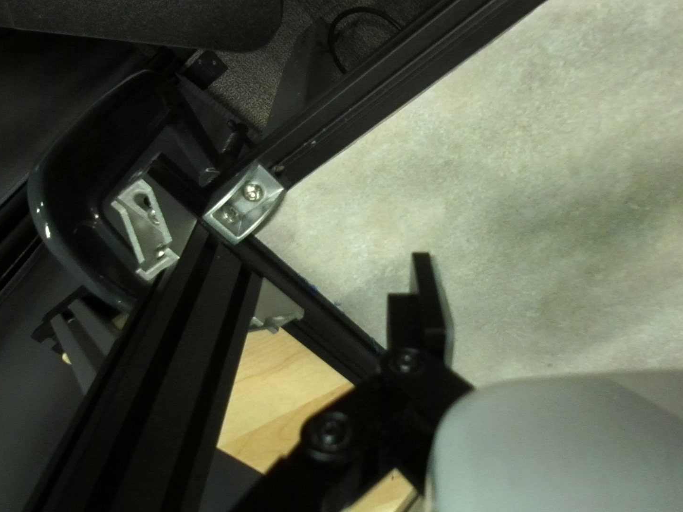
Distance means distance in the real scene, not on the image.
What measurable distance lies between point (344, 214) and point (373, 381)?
0.138 meters

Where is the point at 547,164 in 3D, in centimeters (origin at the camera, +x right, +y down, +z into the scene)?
(9.1, -4.1, 22.0)

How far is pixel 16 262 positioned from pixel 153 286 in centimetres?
47.4

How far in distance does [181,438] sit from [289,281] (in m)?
0.103

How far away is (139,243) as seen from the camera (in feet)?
0.687

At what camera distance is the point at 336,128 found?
213 mm

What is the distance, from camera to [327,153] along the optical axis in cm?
22.0

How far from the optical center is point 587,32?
0.609ft

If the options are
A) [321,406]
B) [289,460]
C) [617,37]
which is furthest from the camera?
[321,406]

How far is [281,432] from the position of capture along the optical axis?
0.353 meters

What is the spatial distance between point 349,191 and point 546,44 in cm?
9.9

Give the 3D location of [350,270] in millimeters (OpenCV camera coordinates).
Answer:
(5, 7, 260)

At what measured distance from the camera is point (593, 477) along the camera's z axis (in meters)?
0.064

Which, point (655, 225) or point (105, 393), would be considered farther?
point (655, 225)

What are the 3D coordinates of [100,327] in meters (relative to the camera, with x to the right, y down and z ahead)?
(-0.115, 0.034, 0.248)

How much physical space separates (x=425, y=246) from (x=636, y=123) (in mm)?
105

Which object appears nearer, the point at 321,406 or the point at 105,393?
the point at 105,393

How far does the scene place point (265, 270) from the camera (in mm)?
240

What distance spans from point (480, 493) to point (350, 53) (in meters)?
1.055

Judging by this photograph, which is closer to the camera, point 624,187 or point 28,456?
point 624,187

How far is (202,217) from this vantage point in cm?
22.0

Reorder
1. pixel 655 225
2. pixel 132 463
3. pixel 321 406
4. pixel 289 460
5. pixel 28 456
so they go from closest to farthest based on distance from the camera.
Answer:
pixel 289 460
pixel 132 463
pixel 655 225
pixel 321 406
pixel 28 456

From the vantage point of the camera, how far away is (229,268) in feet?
0.729
